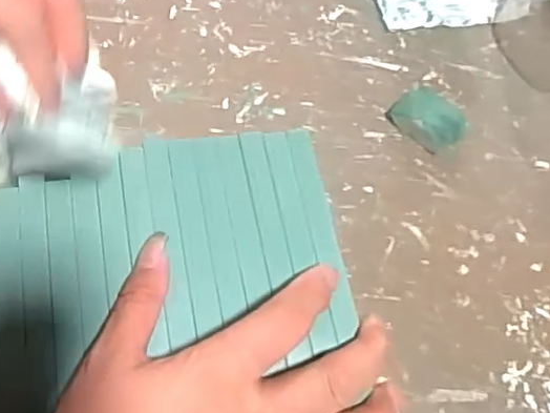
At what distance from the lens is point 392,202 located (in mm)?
487

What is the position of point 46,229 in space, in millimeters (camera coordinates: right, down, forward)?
(-107, 11, 264)

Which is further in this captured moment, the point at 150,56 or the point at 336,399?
the point at 150,56

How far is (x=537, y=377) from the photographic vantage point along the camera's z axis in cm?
45.8

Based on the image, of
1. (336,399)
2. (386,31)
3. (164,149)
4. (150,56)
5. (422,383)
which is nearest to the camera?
(336,399)

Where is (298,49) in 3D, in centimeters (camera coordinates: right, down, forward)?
(1.8, -13.8, 52.7)

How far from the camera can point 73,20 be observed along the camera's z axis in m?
0.229

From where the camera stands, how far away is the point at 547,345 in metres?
0.469

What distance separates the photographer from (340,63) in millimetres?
531

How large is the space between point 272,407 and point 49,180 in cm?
14.2

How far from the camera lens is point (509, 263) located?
487 mm

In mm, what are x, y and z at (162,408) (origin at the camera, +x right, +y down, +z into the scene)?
(-42, 73, 218)

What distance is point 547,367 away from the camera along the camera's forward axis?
0.463 metres

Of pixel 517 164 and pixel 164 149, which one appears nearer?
pixel 164 149

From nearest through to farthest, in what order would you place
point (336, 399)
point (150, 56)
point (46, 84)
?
point (46, 84)
point (336, 399)
point (150, 56)

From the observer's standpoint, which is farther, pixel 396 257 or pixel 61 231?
pixel 396 257

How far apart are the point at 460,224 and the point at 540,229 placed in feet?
0.206

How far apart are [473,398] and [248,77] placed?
11.33 inches

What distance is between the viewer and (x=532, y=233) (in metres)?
0.502

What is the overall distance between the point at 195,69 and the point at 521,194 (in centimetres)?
27.6

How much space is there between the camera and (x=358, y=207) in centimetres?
47.8

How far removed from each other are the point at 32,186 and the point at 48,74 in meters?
0.070

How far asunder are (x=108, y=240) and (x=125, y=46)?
0.883ft
